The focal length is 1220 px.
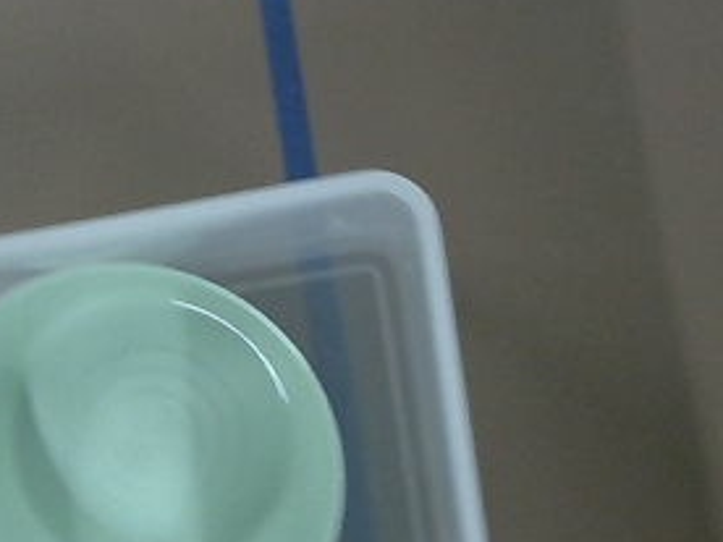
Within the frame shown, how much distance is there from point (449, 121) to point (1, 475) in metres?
0.173

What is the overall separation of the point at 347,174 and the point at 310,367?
59 mm

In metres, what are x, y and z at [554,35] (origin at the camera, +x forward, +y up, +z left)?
(0.366, 0.071, -0.057)

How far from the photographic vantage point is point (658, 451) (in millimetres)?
358

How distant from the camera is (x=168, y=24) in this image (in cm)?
37.4

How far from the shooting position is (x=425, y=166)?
367 mm

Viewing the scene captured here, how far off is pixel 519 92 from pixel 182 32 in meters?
0.105

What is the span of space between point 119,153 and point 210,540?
12.1 cm

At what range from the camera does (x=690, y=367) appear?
359mm

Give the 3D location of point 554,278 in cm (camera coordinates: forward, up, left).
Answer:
(36.2, -0.2, -5.6)

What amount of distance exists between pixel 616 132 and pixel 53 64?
174 mm

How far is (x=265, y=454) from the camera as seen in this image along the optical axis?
368 millimetres

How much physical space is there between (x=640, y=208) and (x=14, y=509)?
0.207 m

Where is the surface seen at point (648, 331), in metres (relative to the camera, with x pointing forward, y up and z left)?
(0.360, -0.017, -0.082)

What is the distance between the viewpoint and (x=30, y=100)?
0.376 m

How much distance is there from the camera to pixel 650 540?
14.06 inches

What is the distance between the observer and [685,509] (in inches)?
14.06

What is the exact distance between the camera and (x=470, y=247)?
0.364 m
